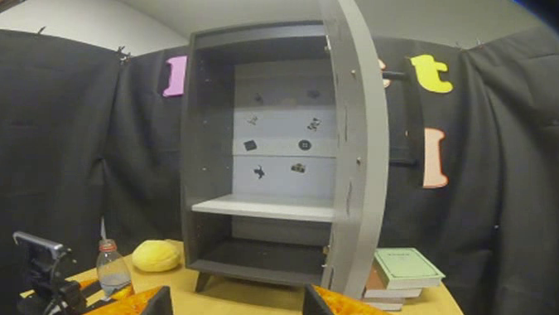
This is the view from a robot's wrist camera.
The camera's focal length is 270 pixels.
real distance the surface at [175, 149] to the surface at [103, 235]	22.3 in.
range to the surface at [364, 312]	4.1 in.
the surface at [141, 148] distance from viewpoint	38.4 in.
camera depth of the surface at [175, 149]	38.4 in.
